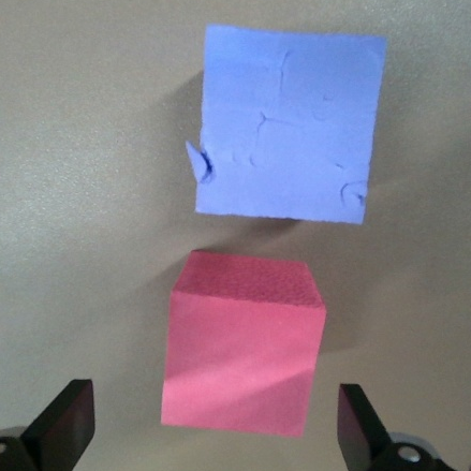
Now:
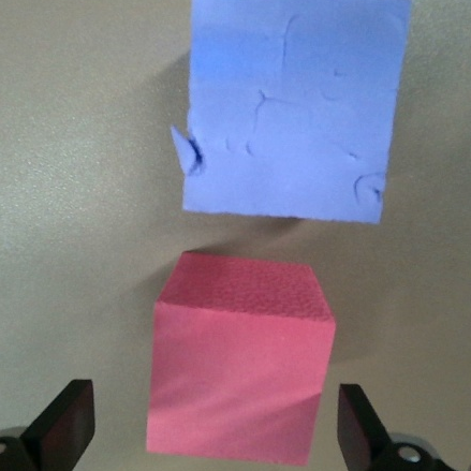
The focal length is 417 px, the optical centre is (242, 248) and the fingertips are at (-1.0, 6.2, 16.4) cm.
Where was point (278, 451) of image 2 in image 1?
[275, 422]
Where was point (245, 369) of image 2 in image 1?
[248, 349]
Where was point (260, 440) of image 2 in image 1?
[259, 413]
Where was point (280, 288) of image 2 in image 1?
[278, 281]
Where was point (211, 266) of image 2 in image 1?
[218, 262]
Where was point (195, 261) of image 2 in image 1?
[204, 258]
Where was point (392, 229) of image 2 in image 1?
[378, 230]
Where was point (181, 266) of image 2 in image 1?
[191, 262]
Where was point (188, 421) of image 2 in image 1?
[198, 396]
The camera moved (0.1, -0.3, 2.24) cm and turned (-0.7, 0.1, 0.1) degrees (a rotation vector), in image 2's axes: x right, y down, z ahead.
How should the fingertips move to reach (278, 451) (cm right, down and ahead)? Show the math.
Match in image 1: (275, 422)
Lens distortion: small
Without the rotation = (275, 422) rotated by (0.7, -0.1, -0.1) degrees = (274, 416)
Disparity in y = 416 - 451 = -35 px
Pixels from centre = 416 - 248 = 168 px
Depth = (focal length * move down - pixels from centre * move ahead) / disparity = (417 * (-0.3) - 168 * 2.24) / (-35) = (-125.1 - 376.32) / (-35) = -501.42 / (-35) = 14.3 cm
Right of the camera = (x - centre x) * depth / focal length = (278 - 242) * 14.3 / 417 = 1.2 cm
Down from the camera = (y - centre y) * depth / focal length = (451 - 248) * 14.3 / 417 = 7.0 cm
Offset = (right, down, depth) - fingertips = (1.2, 7.0, 14.3) - (-1.0, 6.2, 16.4) = (2.2, 0.8, -2.1) cm
Between the fingers? maybe
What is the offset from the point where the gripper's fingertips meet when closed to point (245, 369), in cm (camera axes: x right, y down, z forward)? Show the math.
Match in image 1: (248, 349)
Lens distortion: small
Without the rotation = (248, 349) rotated by (0.7, -0.1, -0.1) degrees = (247, 344)
Disparity in y = 344 - 369 = -25 px
Pixels from centre = 344 - 248 = 96 px
Depth = (focal length * move down - pixels from centre * move ahead) / disparity = (417 * (-0.3) - 96 * 2.24) / (-25) = (-125.1 - 215.04) / (-25) = -340.14 / (-25) = 13.6 cm
Right of the camera = (x - centre x) * depth / focal length = (245 - 242) * 13.6 / 417 = 0.1 cm
Down from the camera = (y - centre y) * depth / focal length = (369 - 248) * 13.6 / 417 = 3.9 cm
Offset = (right, down, depth) - fingertips = (0.1, 3.9, 13.6) - (-1.0, 6.2, 16.4) = (1.1, -2.3, -2.8) cm
Between the fingers? no
